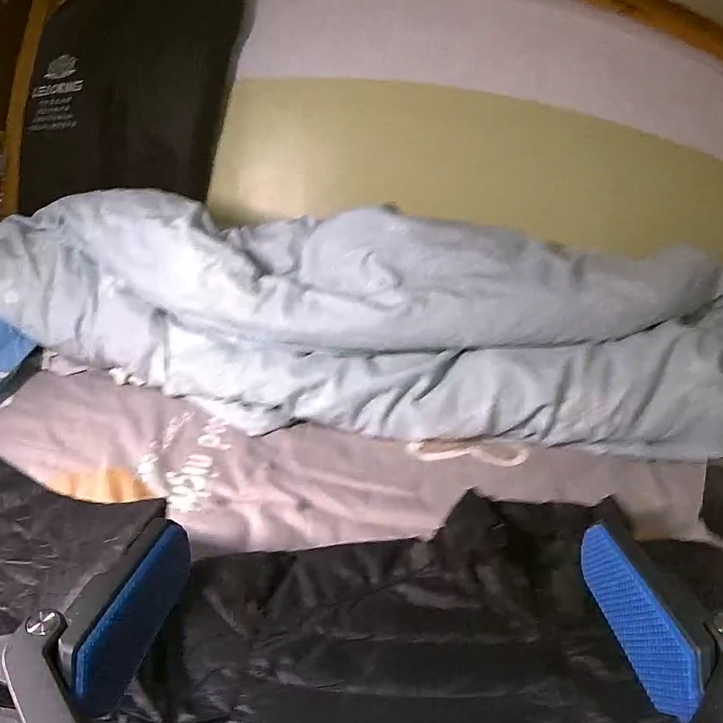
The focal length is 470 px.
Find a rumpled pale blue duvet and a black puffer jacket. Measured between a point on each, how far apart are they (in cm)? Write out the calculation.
Rumpled pale blue duvet: pixel (389, 322), depth ≈ 56.0 cm
Black puffer jacket: pixel (389, 673), depth ≈ 25.1 cm
Difference across the image ≈ 25.4 cm
Depth difference = 56.0 - 25.1 = 30.9 cm
Total distance = sqrt(difference across the image^2 + depth difference^2) = sqrt(25.4^2 + 30.9^2) = 40.0 cm
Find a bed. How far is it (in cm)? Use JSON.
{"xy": [312, 482], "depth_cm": 47.9}
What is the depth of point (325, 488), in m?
0.473
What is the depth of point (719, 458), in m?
0.597
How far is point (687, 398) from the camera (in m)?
0.585
